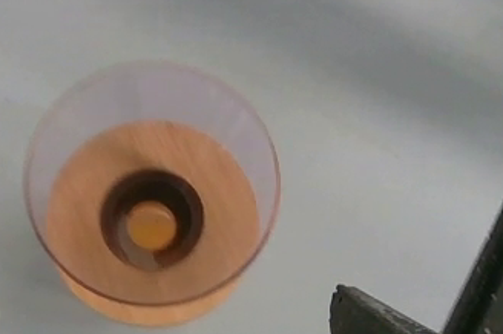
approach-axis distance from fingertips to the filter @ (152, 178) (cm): 16.4
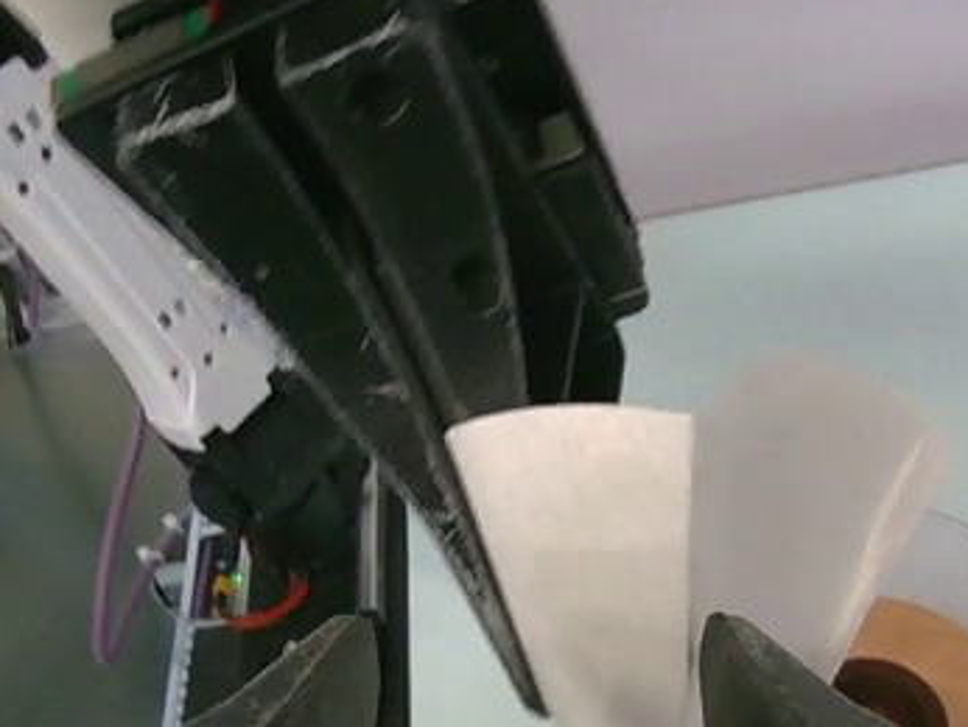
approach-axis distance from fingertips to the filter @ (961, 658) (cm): 14.8
